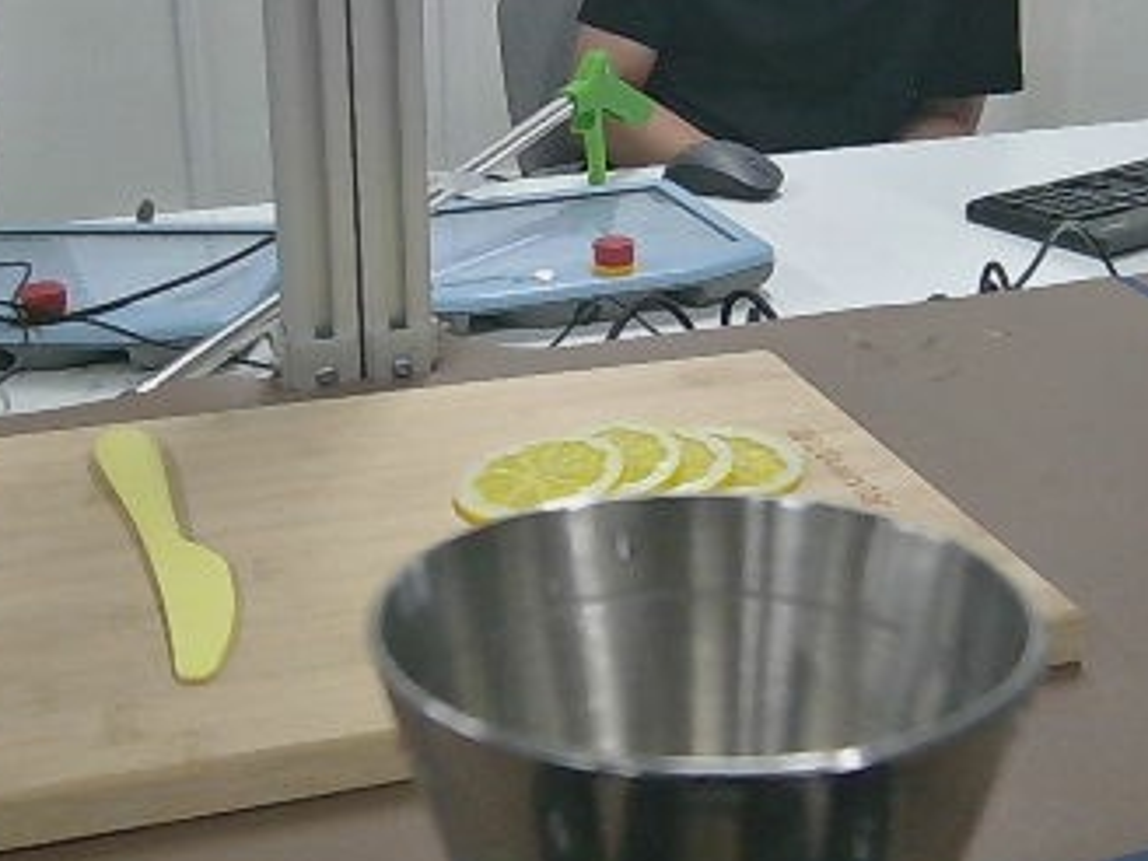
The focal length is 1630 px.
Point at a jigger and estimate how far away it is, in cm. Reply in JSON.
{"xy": [708, 726], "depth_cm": 14.2}
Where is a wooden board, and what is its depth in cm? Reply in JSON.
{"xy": [61, 733], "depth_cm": 42.8}
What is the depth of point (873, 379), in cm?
71.1
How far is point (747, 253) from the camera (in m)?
1.132
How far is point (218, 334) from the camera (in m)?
0.992
